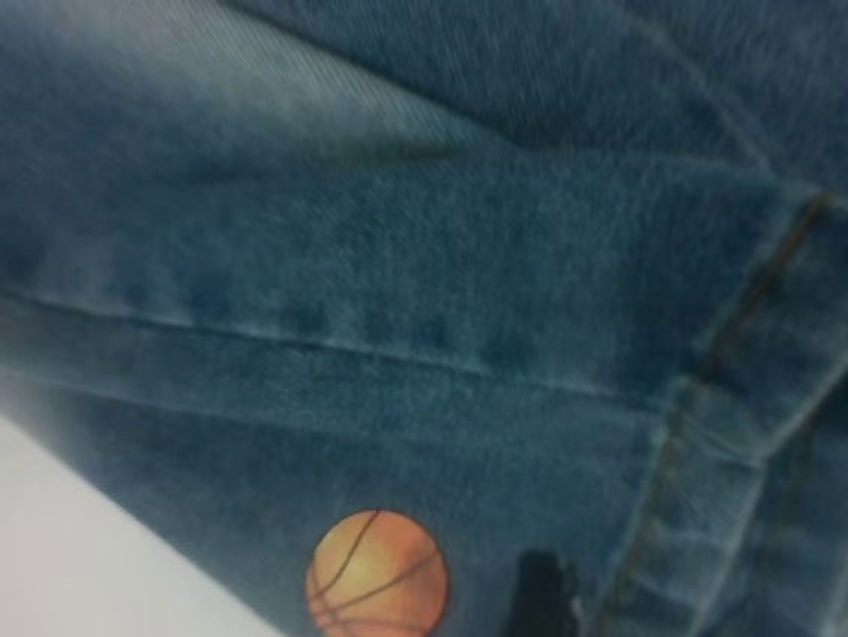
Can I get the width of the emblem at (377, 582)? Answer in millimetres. About 36mm
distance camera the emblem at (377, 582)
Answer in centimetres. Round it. About 22cm
